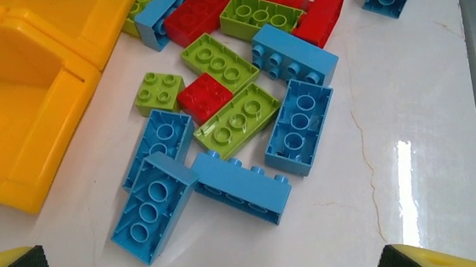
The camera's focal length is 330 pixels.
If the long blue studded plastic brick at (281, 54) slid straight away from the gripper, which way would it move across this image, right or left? Right
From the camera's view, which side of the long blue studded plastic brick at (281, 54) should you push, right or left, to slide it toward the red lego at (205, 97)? Right
